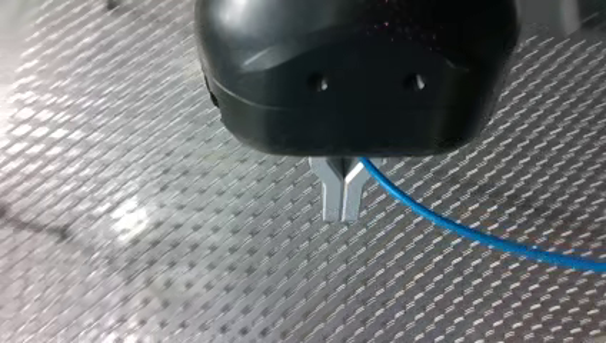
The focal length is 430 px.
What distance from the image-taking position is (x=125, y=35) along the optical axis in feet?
1.669

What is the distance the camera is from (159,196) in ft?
1.503

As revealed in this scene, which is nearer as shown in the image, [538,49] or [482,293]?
[482,293]

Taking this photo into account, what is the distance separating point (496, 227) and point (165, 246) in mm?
347

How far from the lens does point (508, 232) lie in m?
0.461

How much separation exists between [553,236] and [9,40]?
644mm

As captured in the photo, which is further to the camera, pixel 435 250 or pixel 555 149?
pixel 555 149

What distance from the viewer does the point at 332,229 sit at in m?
0.456

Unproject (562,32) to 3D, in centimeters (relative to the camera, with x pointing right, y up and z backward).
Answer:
(31.3, 18.2, -53.3)

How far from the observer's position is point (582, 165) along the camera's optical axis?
1.587ft

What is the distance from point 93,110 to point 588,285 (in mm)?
557

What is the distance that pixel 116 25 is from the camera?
1.679 ft

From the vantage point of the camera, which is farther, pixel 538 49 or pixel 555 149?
pixel 538 49

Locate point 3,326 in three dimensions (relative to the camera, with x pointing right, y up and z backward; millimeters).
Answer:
(-295, -142, -421)

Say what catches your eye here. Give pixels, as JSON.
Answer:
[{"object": "blue cable", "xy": [458, 229]}]

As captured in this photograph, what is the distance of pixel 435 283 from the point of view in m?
0.445

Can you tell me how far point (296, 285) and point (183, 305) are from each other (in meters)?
0.113

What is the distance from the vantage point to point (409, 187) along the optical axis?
0.470 metres
